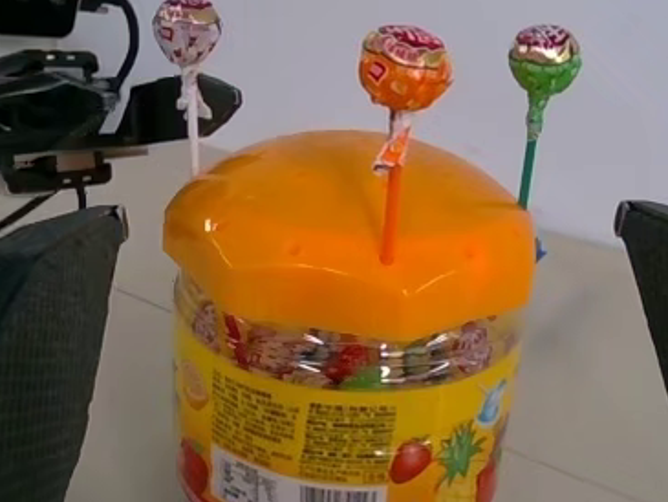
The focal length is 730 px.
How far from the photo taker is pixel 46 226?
0.086m

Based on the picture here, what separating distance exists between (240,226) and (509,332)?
3.66 inches

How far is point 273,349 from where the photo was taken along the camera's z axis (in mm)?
218

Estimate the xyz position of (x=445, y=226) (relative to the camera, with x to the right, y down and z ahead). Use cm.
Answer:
(3.3, -0.8, 21.7)

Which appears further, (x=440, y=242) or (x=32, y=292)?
(x=440, y=242)

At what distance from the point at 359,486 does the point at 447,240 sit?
0.085 meters

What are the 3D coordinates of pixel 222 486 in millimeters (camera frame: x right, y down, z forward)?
(-38, 79, 250)

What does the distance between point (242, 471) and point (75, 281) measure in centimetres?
17.2

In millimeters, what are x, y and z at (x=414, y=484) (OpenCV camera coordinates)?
(26, 75, 240)

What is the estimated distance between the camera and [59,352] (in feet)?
0.254

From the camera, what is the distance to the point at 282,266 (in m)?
0.211

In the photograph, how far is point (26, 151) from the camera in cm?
29.8

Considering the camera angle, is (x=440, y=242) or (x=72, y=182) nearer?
(x=440, y=242)

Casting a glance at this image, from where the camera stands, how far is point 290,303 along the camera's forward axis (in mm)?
211

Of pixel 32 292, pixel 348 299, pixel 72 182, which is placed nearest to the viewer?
pixel 32 292

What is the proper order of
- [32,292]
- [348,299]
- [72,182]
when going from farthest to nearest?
[72,182], [348,299], [32,292]

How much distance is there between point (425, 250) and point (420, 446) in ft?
0.213

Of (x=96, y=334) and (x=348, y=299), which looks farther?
(x=348, y=299)

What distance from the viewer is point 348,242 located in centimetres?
21.4

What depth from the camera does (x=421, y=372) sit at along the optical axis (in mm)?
221

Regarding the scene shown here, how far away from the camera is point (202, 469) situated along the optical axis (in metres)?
0.254

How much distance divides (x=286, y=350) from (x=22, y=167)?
6.51 inches
